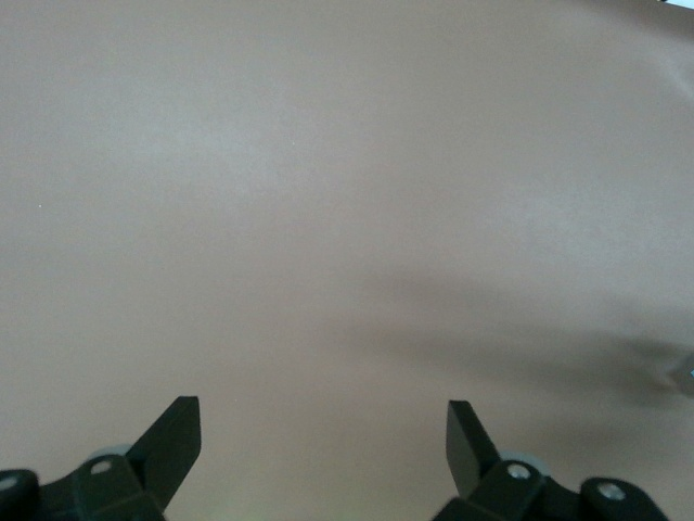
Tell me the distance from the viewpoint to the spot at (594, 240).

0.649 meters

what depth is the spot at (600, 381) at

0.681 meters

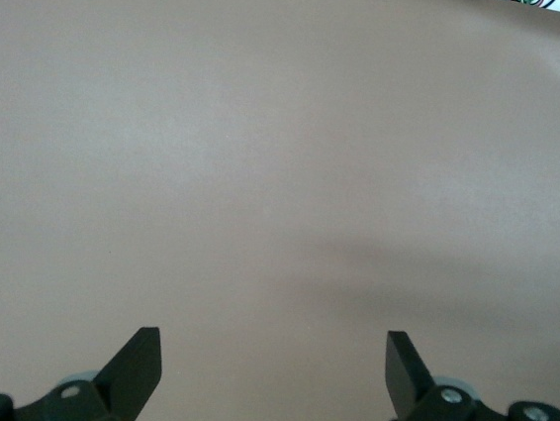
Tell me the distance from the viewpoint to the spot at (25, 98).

0.634 meters

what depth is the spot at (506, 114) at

0.628 meters

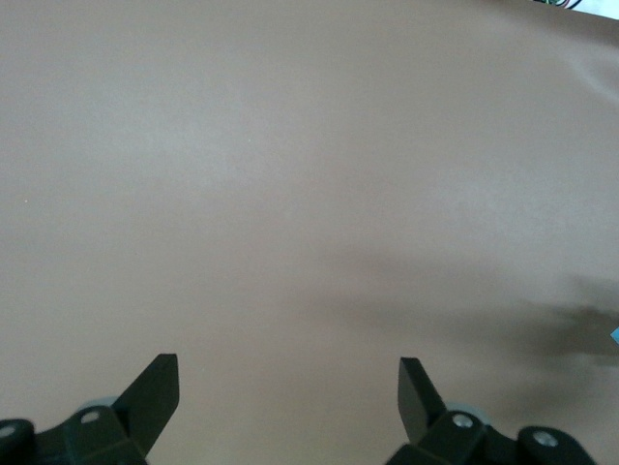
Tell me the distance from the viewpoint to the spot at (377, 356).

0.672 meters

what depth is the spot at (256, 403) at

0.675 meters

